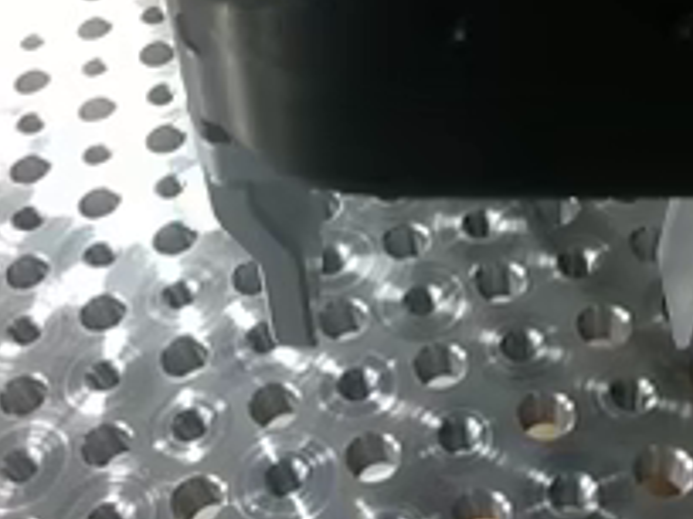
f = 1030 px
<question>Estimate, in the real 3D scene, the distance from the surface at 208,398 to the surface at 412,510. Answer in m.</question>
<answer>0.042 m</answer>
<question>Estimate, in the real 3D scene, the distance from the surface at 429,310 to the surface at 130,378. Answer in m.</question>
<answer>0.053 m</answer>
<question>Estimate, in the real 3D scene, the distance from the surface at 113,59 to the surface at 419,242. Answer in m.</question>
<answer>0.091 m</answer>
<question>Estimate the camera's range to the surface at 429,310. Answer in m.</question>
<answer>It's 0.180 m away.</answer>
<question>Find the difference in distance from the camera, the surface at 113,59 versus the surface at 412,510. Answer in m.</question>
<answer>The gap is 0.082 m.</answer>
<question>does the surface at 419,242 exceed 0.3 m in distance from the camera</question>
<answer>no</answer>
<question>ok so the surface at 11,8 and the surface at 208,398, which one is further away from the camera in this shot</question>
<answer>It's the surface at 11,8.</answer>
<question>What depth does the camera see the surface at 130,378 at? Answer in m.</question>
<answer>0.182 m, roughly.</answer>
